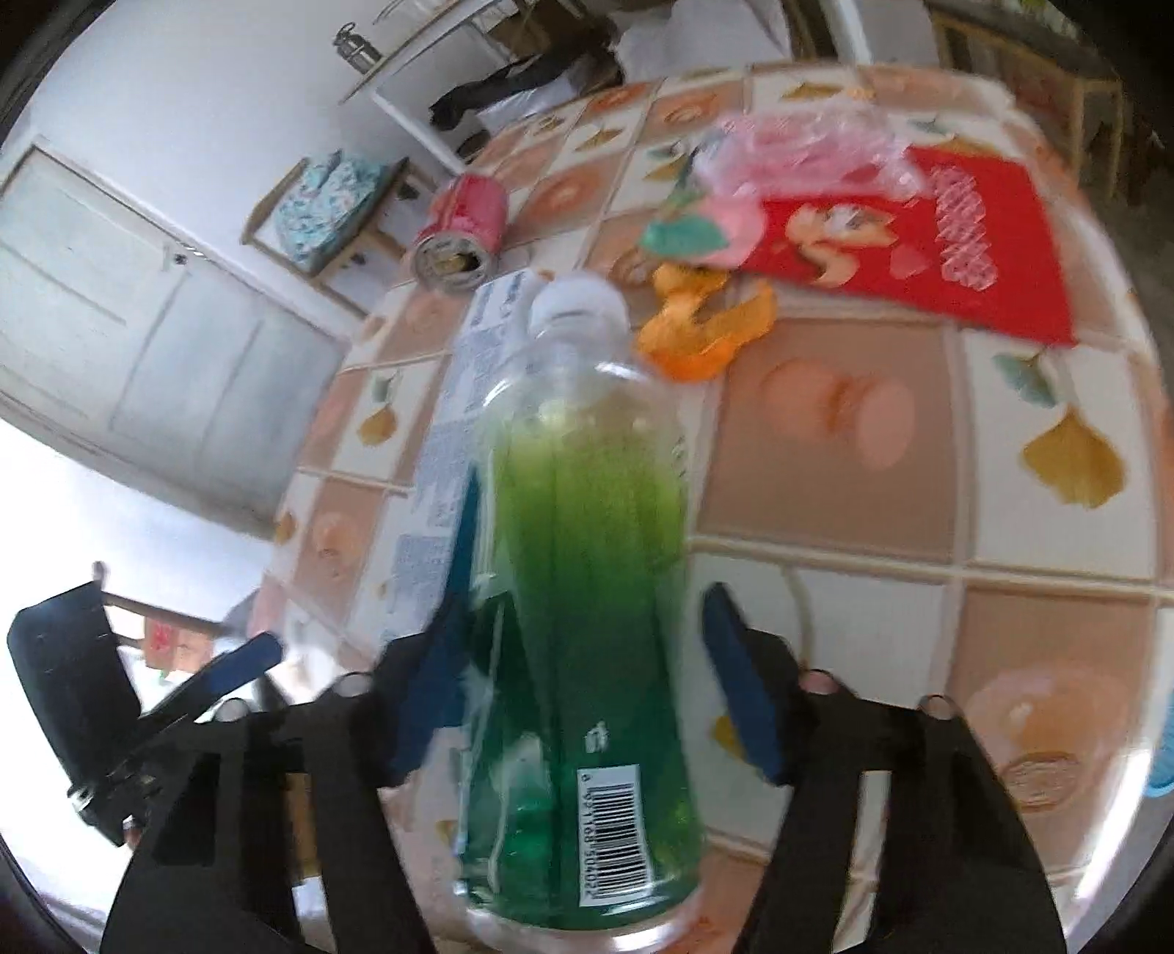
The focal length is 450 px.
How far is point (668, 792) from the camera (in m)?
0.09
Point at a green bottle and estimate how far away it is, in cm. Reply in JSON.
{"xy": [580, 829], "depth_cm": 7.6}
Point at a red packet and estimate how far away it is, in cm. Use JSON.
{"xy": [931, 249], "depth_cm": 13.2}
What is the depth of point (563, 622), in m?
0.10
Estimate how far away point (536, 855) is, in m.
0.07
